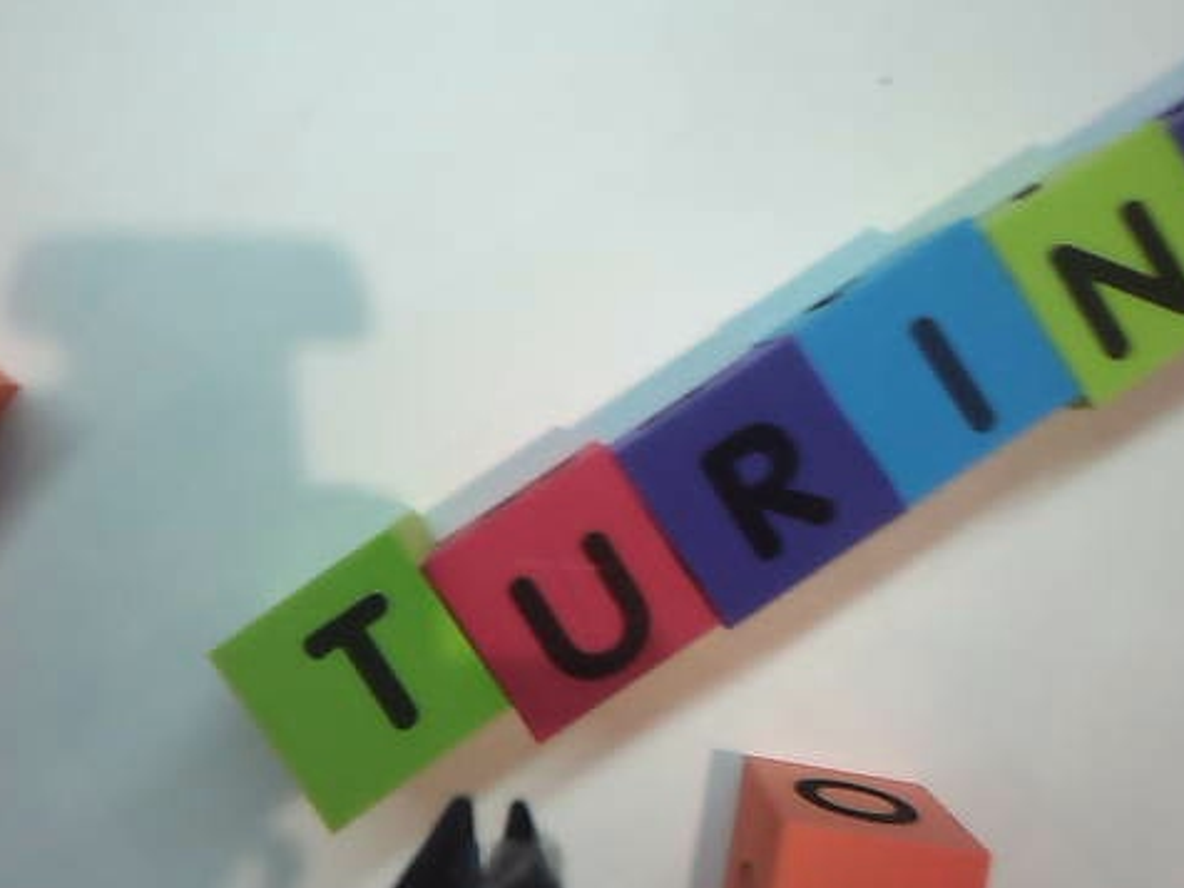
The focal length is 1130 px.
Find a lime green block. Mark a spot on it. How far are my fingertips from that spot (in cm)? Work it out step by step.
Where the fingertips would meet: at (485, 846), depth ~ 9.5 cm
Lime green block: at (356, 675), depth ~ 25.7 cm
Forward = object depth - fingertip depth = 25.7 - 9.5 = 16.2 cm
Right of the fingertips ~ -4.5 cm
Down from the fingertips ~ 2.6 cm
Total distance = sqrt(forward**2 + right**2 + down**2) = sqrt(16.2**2 + (-4.5)**2 + 2.6**2) = 17.0 cm
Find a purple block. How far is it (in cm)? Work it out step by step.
Position in the image: (754, 471)
Opposite edges: (697, 388), (817, 568)
Apparent size = sqrt((817 - 697)**2 + (568 - 388)**2) = 216 px
Real size ~ 5.0 cm
Depth = focal length * real size / apparent size = 1130 * 5.0 / 216 = 26.2 cm
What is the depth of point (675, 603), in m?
0.26
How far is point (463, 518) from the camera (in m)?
0.31
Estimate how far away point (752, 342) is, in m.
0.31
